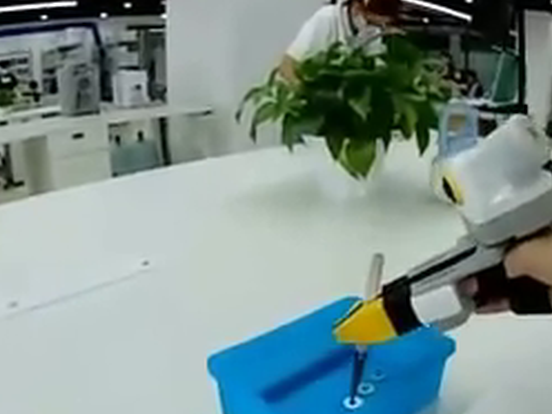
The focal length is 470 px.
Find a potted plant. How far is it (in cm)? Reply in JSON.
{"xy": [355, 99], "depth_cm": 77.5}
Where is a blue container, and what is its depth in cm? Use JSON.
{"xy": [286, 381], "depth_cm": 39.4}
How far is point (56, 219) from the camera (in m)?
0.839
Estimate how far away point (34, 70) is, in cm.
493.5
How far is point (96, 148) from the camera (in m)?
2.618
